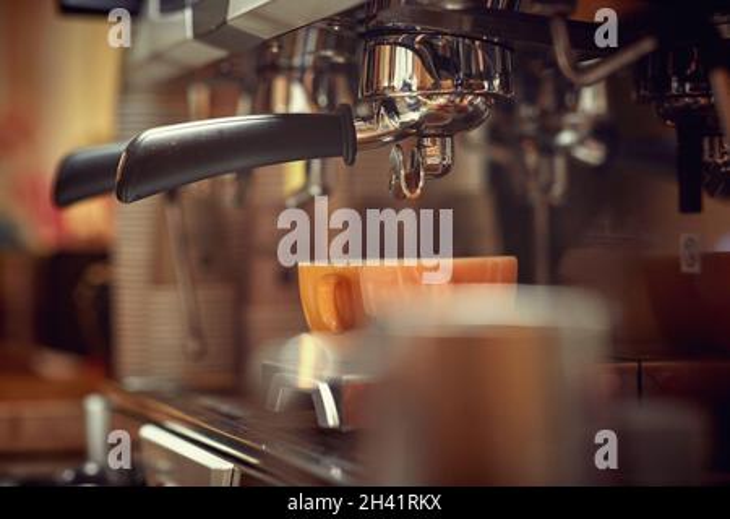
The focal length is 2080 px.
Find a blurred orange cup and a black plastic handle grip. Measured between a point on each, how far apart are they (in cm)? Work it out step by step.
Blurred orange cup: at (386, 286), depth ≈ 91.6 cm
Black plastic handle grip: at (229, 148), depth ≈ 88.3 cm
Offset across the image ≈ 9.0 cm
Depth offset = 91.6 - 88.3 = 3.3 cm
Straight-line distance = √(offset across the image² + depth offset²) = √(9.0² + 3.3²) = 9.6 cm
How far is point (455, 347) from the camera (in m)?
0.743
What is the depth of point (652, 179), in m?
1.098
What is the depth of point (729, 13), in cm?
82.6
